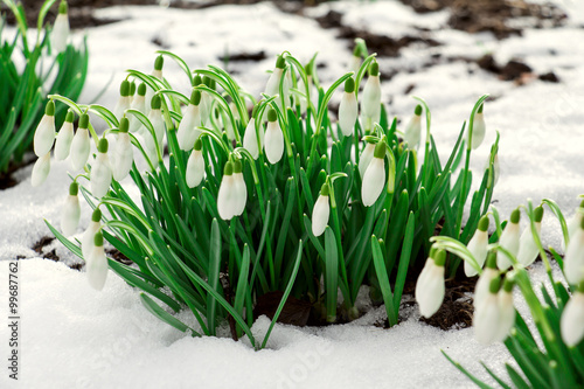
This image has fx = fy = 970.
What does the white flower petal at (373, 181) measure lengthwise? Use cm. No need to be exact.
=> 2 centimeters
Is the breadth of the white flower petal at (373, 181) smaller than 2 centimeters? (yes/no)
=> yes
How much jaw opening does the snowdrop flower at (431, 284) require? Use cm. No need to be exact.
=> 1 centimeter
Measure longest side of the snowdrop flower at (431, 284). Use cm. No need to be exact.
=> 3 centimeters
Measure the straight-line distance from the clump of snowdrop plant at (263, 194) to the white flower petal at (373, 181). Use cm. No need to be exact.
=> 9 centimeters
